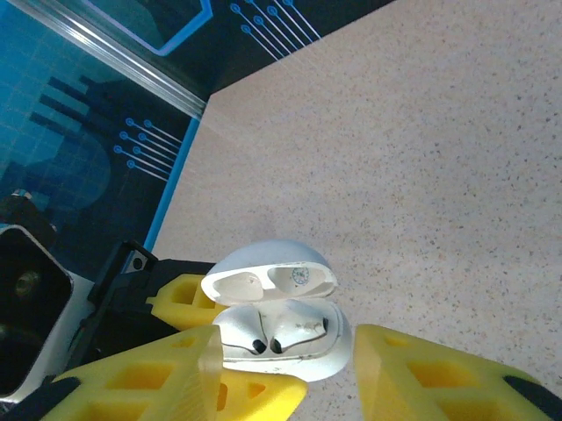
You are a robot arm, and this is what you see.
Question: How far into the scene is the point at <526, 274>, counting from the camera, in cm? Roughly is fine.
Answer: Looks like 25 cm.

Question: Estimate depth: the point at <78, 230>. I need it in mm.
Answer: I'd say 736 mm.

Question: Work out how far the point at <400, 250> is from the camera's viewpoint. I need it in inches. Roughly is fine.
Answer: I'd say 13 in.

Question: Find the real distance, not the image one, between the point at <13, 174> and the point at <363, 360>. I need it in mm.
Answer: Around 802 mm.

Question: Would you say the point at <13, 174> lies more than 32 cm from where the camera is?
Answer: Yes.

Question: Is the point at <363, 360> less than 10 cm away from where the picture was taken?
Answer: Yes.

